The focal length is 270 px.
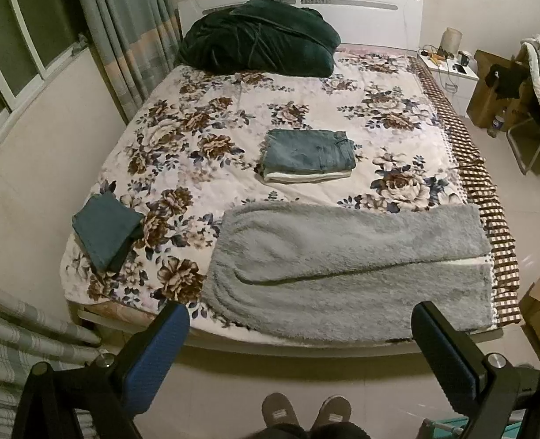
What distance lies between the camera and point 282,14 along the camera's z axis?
1030 mm

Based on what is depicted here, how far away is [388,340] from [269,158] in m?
0.537

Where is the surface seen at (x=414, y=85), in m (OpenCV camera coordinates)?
(0.642, -0.625, 1.010)

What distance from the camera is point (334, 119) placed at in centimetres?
88.1

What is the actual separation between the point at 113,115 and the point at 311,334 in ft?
4.237

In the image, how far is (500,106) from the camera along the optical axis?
1.179 meters

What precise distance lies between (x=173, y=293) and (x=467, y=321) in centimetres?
71.0

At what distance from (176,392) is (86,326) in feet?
1.467

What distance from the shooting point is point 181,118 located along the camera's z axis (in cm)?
96.7

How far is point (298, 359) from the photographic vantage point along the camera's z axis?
821 millimetres

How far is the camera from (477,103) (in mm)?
1312

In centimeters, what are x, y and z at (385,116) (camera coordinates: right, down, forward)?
(41.0, -37.9, 87.3)

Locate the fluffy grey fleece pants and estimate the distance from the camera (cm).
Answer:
[349,263], 57.4 cm

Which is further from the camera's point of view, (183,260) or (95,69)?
(95,69)

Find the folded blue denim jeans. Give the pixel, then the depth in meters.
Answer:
(310, 150), 0.736 meters

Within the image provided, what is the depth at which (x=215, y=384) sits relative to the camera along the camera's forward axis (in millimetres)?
804

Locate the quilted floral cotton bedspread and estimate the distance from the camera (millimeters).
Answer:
[190,135], 901 millimeters

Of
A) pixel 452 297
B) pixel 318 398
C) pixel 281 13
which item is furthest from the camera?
pixel 281 13

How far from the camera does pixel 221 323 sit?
57.7cm

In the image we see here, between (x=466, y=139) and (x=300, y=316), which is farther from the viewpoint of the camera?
(x=466, y=139)
